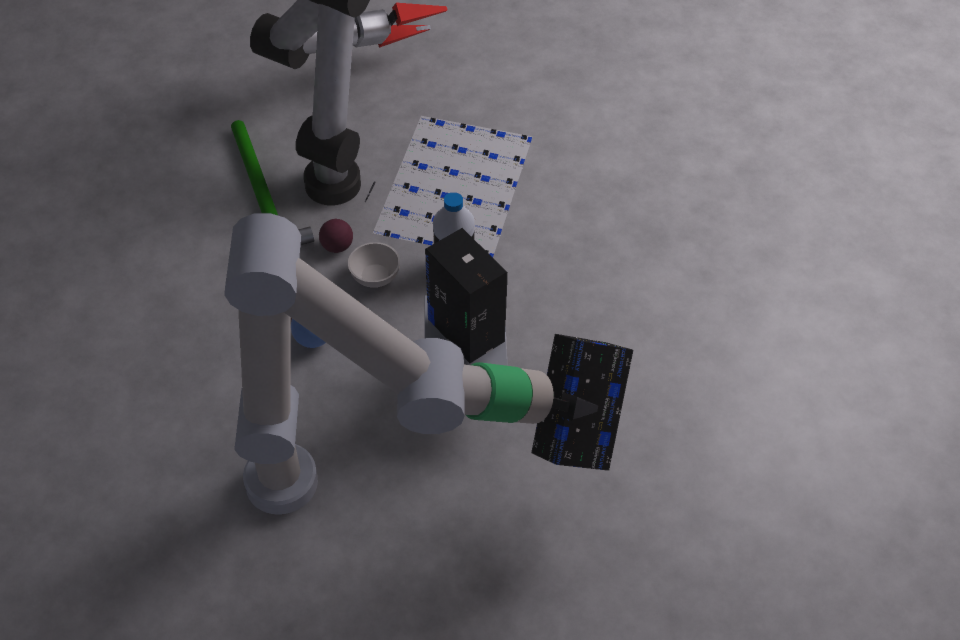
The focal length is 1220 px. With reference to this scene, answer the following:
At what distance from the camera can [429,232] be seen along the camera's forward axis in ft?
6.797

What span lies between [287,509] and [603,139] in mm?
910

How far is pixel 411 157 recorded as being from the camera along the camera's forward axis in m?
2.179

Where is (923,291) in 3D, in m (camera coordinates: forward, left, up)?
(2.004, -0.727, 0.047)

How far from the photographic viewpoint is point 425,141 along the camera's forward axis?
2.204 meters

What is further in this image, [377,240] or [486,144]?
[486,144]

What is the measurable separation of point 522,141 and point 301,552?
2.882 feet

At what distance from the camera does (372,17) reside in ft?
7.090

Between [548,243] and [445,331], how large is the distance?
1.139 ft

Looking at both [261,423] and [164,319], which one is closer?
[261,423]

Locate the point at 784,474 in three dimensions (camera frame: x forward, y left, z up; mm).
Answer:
(1793, -446, -227)

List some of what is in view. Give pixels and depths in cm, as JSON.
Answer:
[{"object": "bowl", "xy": [374, 264], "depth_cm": 202.3}]

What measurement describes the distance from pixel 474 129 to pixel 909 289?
31.64 inches

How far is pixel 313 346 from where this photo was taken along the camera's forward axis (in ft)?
6.220

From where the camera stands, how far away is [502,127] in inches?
87.70

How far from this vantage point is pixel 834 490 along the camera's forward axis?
177.7 centimetres

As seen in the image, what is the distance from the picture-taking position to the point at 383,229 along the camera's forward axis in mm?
2075

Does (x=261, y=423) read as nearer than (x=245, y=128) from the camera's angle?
Yes
